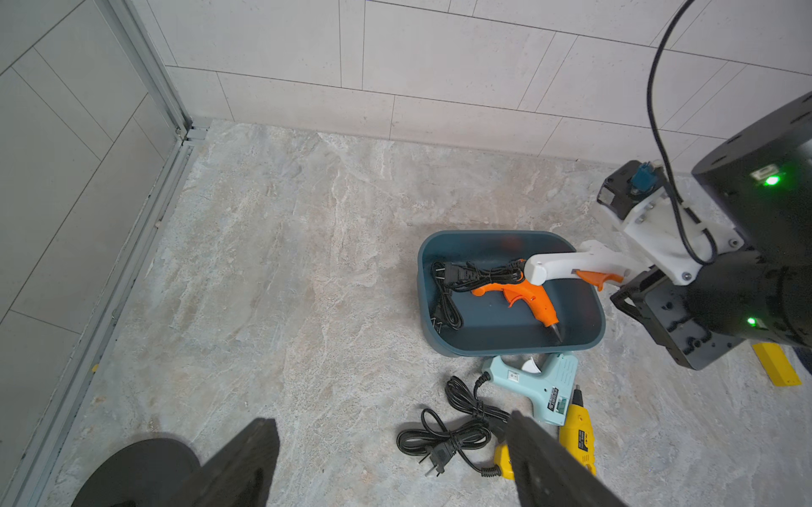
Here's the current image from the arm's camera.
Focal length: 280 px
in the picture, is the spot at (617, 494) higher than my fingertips no
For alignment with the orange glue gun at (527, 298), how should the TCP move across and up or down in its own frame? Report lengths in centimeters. right: 19.8 cm, down: 14.3 cm
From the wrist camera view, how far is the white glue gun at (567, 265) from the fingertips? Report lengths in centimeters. 29.2 cm
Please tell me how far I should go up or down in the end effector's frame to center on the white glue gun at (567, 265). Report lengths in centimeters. down: 5.2 cm
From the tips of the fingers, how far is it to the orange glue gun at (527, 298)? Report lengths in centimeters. 38.2 cm
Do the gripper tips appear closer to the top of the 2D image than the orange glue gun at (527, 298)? no
